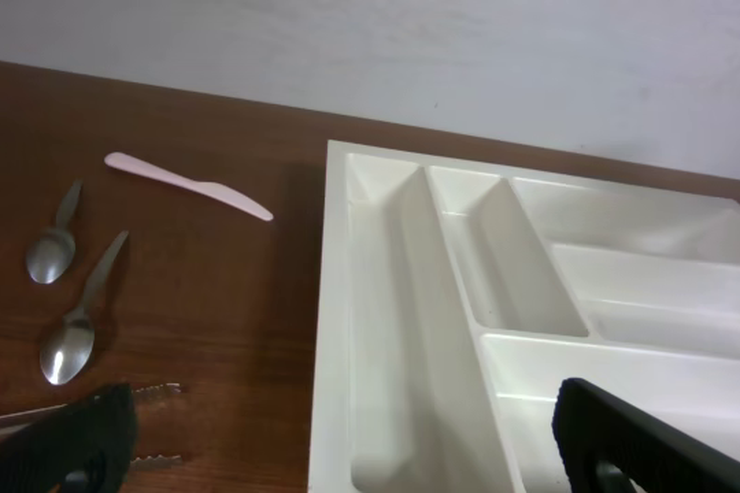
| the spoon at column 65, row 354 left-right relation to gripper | left |
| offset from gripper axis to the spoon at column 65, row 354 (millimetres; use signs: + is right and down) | [-160, 92] |
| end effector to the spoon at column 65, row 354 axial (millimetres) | 127 |
